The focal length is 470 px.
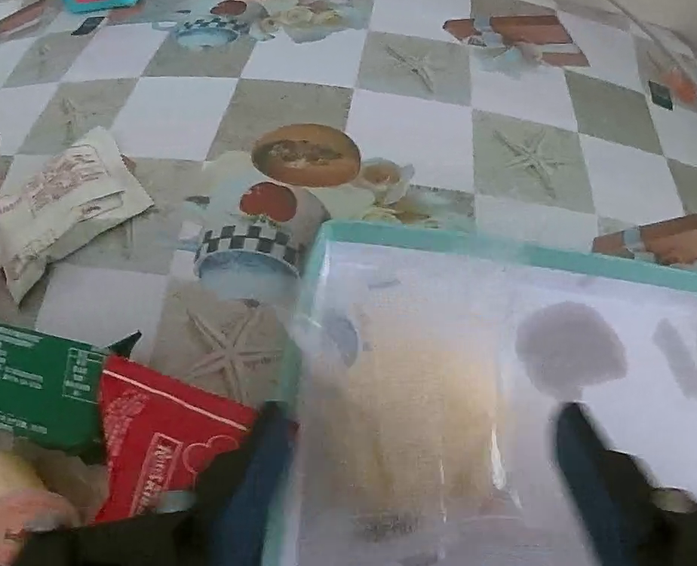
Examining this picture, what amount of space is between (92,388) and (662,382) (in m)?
0.241

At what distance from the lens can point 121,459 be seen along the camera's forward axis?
0.393 feet

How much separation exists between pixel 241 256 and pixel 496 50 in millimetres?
208

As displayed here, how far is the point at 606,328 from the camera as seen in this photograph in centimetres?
18.5

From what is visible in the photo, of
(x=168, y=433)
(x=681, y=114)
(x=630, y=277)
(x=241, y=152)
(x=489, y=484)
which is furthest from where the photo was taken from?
(x=681, y=114)

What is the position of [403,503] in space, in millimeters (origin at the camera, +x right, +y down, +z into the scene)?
(18, 81, 156)

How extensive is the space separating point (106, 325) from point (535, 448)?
18.6 cm

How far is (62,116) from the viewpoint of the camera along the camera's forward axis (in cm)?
23.0

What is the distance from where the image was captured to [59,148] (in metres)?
0.220

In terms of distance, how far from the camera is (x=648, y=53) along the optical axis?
0.894 feet

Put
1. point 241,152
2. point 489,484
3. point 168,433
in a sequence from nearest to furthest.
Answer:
point 168,433
point 489,484
point 241,152

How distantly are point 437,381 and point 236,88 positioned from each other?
7.36 inches

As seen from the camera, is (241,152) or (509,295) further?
(241,152)

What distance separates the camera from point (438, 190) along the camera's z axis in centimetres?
21.4

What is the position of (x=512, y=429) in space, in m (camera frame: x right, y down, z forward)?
(0.063, 0.058, 0.167)

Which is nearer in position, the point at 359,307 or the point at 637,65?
the point at 359,307

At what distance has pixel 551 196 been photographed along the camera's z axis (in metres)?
0.215

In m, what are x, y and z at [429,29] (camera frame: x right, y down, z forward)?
(0.047, -0.165, 0.266)

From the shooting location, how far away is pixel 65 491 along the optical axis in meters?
0.150

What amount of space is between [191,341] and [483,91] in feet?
0.675

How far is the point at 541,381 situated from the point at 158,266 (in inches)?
6.74

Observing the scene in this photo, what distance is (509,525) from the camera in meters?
0.152

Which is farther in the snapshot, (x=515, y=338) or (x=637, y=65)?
(x=637, y=65)
